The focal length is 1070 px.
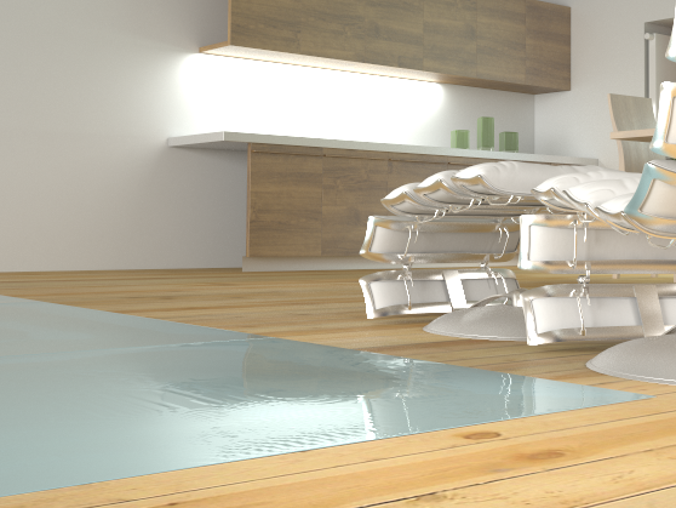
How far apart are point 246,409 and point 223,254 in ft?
17.3

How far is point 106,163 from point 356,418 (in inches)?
200

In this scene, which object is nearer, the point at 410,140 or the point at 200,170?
the point at 200,170

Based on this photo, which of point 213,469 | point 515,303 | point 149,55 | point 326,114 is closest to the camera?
point 213,469

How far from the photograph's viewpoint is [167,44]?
657 cm

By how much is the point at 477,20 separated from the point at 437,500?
688 cm

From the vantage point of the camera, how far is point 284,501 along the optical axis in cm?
108

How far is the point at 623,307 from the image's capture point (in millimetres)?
2387

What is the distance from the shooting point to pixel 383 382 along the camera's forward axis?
1.89 meters

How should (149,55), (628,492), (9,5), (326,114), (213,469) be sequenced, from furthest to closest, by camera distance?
(326,114)
(149,55)
(9,5)
(213,469)
(628,492)

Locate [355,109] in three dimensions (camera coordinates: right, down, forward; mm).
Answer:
(123, -1008, 7458)

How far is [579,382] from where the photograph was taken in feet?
6.23

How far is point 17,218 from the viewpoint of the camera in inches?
238

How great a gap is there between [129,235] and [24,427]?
508 cm

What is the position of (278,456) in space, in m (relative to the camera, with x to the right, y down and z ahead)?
(-0.07, 0.24, 1.29)

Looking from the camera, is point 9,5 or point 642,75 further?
point 642,75

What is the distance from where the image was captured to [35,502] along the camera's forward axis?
1080mm

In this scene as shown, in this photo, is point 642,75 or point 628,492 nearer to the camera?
point 628,492

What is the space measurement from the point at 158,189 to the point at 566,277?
249 centimetres

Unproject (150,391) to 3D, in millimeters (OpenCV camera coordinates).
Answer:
(-303, 220, 1782)

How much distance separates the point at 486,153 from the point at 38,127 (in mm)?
2976

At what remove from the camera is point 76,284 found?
4870 mm

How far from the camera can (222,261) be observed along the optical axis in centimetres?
686
